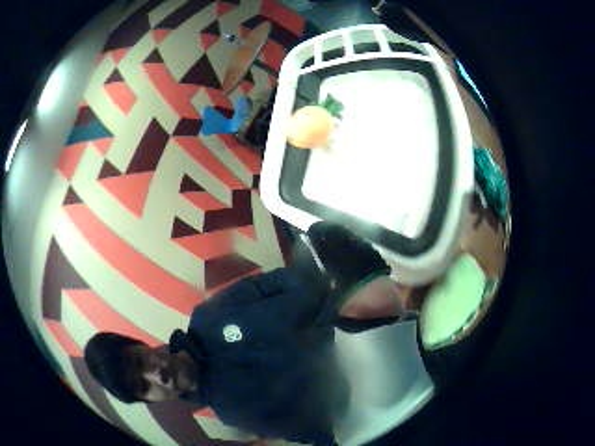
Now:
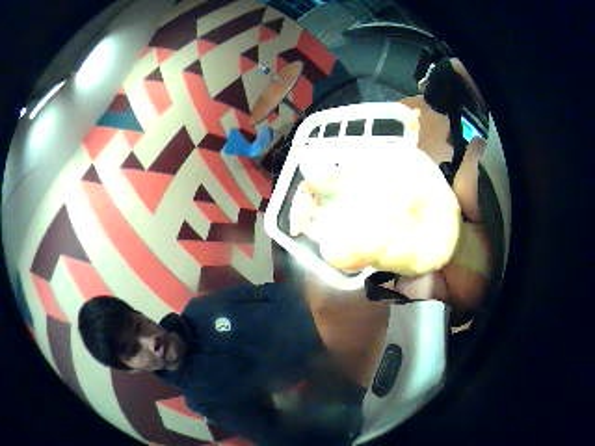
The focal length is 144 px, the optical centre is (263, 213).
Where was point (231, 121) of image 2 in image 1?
[203, 100]
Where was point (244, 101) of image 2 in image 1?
[213, 76]
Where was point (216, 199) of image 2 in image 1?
[204, 186]
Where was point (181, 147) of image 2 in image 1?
[155, 141]
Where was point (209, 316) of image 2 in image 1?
[215, 327]
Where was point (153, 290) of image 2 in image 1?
[160, 299]
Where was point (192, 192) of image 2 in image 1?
[177, 185]
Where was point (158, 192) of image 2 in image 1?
[141, 193]
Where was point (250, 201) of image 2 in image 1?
[240, 180]
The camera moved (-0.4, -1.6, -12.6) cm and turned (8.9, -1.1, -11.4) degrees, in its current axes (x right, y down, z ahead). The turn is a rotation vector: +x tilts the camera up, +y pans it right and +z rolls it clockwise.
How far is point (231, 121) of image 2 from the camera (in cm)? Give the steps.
Match in image 1: (203, 100)
Lens distortion: too large to triangulate
Depth ≈ 188.6 cm
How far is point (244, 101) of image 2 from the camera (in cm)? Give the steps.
Match in image 1: (213, 76)
Lens distortion: too large to triangulate
Depth ≈ 181.1 cm
